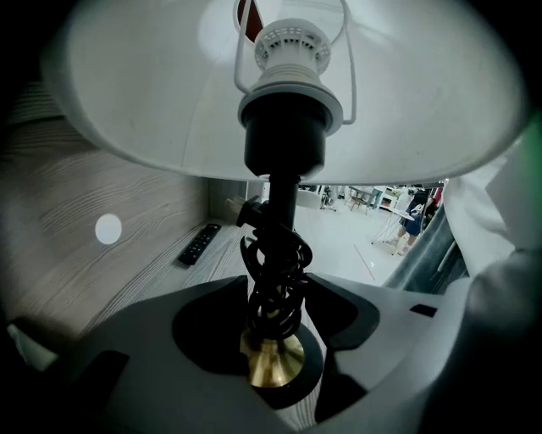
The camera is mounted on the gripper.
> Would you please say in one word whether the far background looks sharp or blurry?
Blurry
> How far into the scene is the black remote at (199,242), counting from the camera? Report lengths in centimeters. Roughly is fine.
Roughly 28 cm.
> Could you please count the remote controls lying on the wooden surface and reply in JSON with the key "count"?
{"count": 1}
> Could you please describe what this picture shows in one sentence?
A gripper camera looks up close at a lamp with a white shade and a black stem, with a black remote on a wood-grain surface to the left and a bright room with a pale floor in the background.
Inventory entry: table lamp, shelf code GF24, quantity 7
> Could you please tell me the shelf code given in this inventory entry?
The shelf code is GF24.
